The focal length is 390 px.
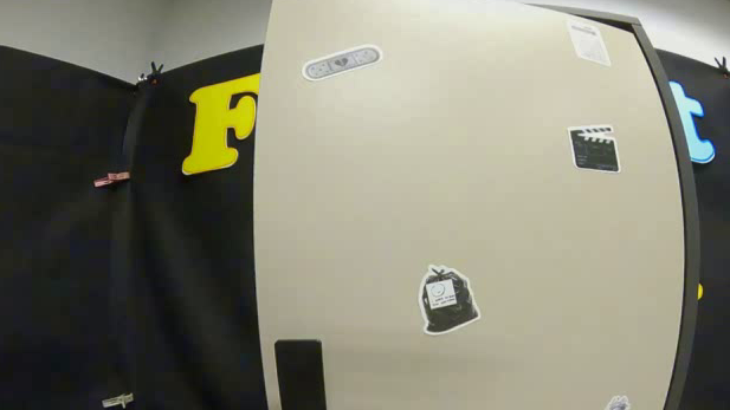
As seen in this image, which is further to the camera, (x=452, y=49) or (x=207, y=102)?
(x=207, y=102)

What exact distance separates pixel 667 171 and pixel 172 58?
126.2 centimetres

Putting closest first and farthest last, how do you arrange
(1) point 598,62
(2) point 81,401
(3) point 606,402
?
(3) point 606,402 < (1) point 598,62 < (2) point 81,401

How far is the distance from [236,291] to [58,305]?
1.467 feet

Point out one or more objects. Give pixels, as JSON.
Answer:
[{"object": "pale shoe cabinet door", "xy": [467, 300]}]

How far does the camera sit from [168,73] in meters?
1.002

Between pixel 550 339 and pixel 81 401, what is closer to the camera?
pixel 550 339

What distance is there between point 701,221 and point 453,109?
30.32 inches

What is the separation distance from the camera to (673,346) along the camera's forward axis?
0.211 metres

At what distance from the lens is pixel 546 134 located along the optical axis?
257 mm

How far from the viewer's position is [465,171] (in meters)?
0.255

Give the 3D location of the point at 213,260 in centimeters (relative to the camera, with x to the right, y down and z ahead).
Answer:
(-34.9, 13.1, 84.0)

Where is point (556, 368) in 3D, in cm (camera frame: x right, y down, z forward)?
(13.5, 12.2, 22.2)

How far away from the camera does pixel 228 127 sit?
0.894 m

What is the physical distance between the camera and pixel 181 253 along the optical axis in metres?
0.858

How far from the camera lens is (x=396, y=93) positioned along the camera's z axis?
0.889 ft

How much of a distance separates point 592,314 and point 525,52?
237 millimetres

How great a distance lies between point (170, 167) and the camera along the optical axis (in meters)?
0.916
